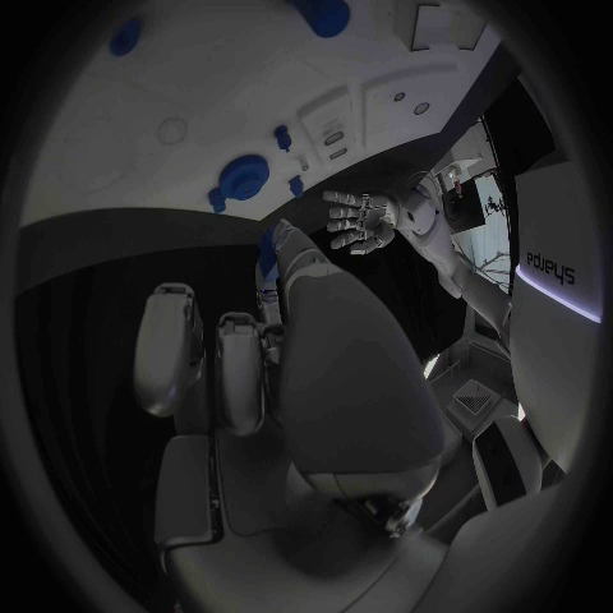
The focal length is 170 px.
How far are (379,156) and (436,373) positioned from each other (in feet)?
10.580

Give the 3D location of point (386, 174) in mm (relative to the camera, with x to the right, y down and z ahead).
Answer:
(208, -262, 352)

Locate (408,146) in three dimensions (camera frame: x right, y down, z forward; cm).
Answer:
(19.5, -23.7, 23.1)

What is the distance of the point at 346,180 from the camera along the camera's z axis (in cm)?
33.1

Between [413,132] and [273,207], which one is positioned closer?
[413,132]

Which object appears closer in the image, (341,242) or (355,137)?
(355,137)

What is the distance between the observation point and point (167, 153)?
97mm

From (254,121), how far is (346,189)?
1.065 ft

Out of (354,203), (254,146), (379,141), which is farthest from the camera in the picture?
(354,203)

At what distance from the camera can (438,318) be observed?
46.38 inches

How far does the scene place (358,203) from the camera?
330 mm

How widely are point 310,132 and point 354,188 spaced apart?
28.9 cm

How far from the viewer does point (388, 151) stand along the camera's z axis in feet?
0.798

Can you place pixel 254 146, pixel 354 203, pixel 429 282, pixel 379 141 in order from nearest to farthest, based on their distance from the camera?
pixel 254 146 → pixel 379 141 → pixel 354 203 → pixel 429 282

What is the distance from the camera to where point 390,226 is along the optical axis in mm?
340

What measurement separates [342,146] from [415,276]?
1.225 metres

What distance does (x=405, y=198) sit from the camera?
1.016 feet

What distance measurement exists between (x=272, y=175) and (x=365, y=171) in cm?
21.8

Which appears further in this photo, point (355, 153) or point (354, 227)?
point (354, 227)

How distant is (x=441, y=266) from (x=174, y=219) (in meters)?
0.635

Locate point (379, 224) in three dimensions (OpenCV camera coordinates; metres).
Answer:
(0.174, -0.147, 0.348)

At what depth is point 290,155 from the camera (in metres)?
0.189

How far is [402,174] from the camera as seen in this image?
373mm
